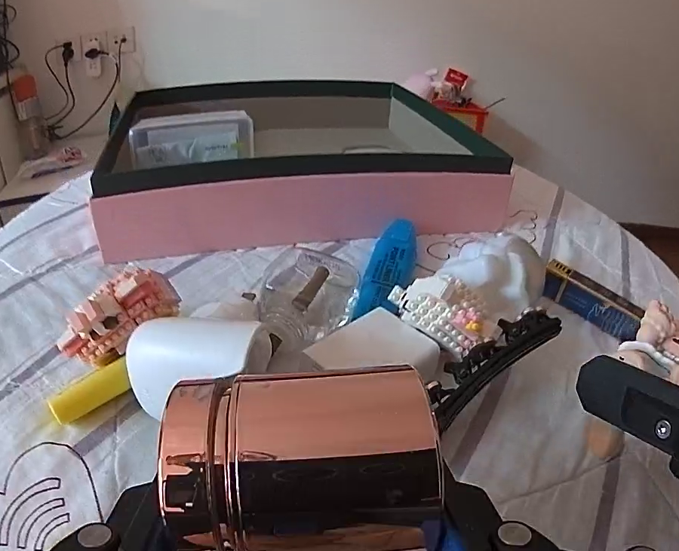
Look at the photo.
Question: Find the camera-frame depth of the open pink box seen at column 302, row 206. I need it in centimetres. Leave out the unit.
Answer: 28.4

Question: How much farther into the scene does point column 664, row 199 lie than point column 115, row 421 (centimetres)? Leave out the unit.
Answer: 183.5

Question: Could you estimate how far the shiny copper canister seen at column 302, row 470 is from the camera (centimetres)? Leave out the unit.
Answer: 8.3

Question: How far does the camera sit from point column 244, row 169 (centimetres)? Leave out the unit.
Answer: 26.2

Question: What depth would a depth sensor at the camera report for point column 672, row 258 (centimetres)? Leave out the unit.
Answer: 194.1

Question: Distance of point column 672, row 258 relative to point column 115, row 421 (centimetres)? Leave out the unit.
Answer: 253.9

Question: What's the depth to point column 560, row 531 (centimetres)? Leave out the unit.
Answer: 14.2

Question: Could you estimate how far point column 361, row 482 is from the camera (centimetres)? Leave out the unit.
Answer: 8.2

